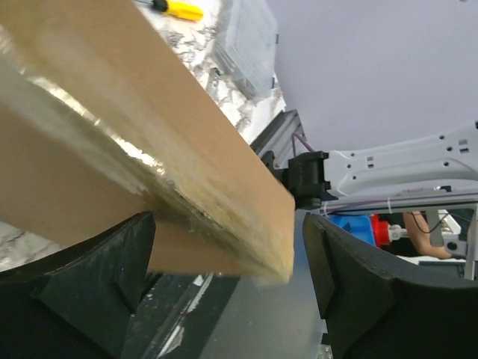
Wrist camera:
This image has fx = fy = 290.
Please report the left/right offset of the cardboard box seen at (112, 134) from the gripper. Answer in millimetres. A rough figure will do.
left 40
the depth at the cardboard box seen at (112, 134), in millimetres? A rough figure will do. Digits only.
106
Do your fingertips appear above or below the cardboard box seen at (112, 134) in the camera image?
below
